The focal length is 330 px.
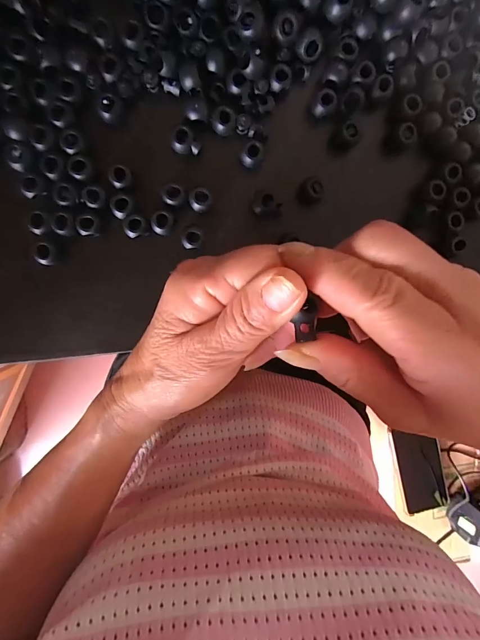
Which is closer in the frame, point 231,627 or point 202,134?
point 231,627

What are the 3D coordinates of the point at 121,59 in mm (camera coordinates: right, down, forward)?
(-67, -146, 187)

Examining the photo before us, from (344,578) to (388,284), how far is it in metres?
0.166

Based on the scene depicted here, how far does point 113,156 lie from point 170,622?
248 mm

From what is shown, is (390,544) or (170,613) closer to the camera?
(170,613)

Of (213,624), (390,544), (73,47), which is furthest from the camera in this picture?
(390,544)

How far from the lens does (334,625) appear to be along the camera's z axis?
170 millimetres

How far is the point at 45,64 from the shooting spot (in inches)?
7.20

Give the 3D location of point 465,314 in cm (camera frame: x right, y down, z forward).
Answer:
(8.1, -0.2, 12.0)

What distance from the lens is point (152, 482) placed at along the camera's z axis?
0.273 metres

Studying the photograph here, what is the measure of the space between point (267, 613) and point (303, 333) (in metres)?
0.147

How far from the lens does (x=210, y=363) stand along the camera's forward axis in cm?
14.9

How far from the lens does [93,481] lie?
19.9 centimetres

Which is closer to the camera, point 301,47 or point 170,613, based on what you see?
point 170,613

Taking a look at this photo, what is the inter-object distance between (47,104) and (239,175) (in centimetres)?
11.5

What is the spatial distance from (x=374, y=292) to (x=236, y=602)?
16.9 centimetres

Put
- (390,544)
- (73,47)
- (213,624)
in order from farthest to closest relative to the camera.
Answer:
(390,544)
(73,47)
(213,624)

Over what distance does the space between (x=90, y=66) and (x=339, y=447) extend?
1.124 ft

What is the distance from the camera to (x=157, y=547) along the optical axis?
0.194m

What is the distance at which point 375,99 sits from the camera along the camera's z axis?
203mm

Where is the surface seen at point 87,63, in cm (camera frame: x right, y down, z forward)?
(-8.5, -14.3, 18.6)

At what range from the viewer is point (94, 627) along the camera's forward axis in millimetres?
162

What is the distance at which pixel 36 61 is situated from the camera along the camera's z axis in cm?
18.3
